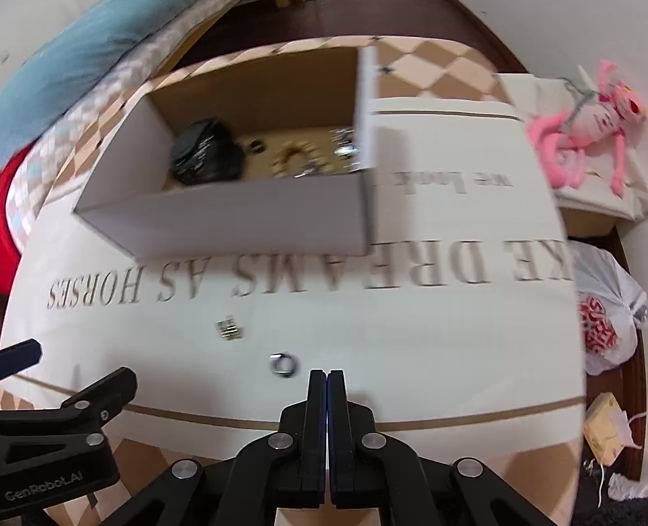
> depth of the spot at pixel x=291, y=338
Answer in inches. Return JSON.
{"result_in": 6.4}
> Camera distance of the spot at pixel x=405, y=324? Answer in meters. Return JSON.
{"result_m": 0.156}
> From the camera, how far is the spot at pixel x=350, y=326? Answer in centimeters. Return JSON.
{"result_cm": 16.0}
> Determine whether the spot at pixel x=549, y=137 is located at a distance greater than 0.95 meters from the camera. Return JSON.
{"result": false}
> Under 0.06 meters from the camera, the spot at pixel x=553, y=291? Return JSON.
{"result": false}
